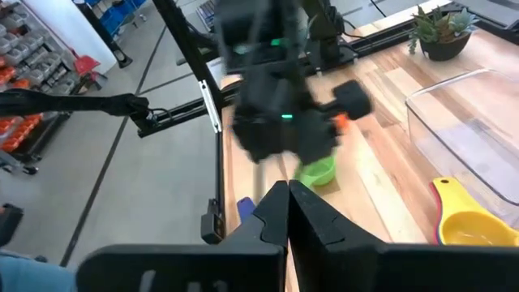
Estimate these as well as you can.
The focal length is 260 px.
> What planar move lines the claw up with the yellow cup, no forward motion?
26.2 cm to the right, then 16.3 cm down.
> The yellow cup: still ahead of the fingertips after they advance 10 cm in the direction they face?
Yes.
